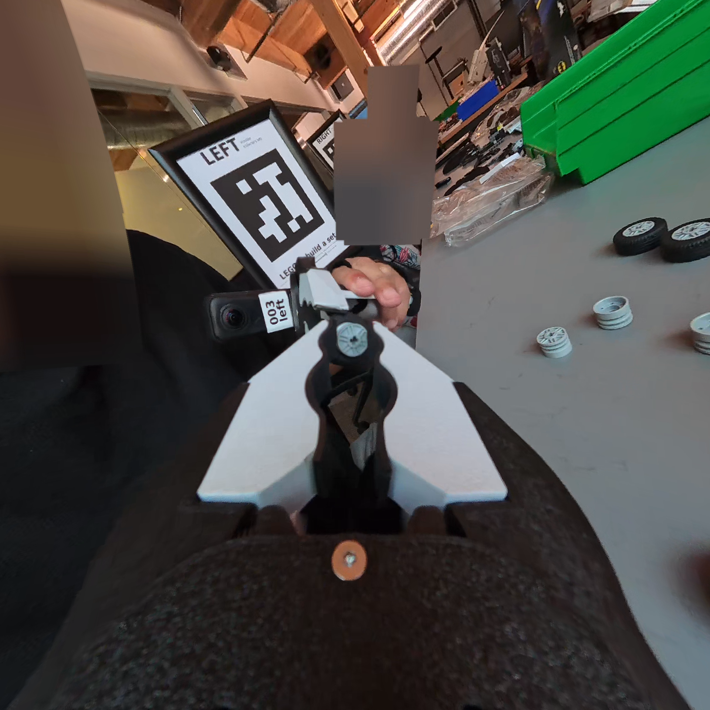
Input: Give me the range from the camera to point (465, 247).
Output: 464 millimeters from the camera.
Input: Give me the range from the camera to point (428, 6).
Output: 4895 millimeters from the camera.
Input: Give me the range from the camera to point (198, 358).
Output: 322 millimeters from the camera.
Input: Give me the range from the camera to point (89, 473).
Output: 220 millimeters from the camera.
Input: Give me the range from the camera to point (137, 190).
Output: 2022 millimeters from the camera.
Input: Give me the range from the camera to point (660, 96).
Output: 302 millimeters from the camera.
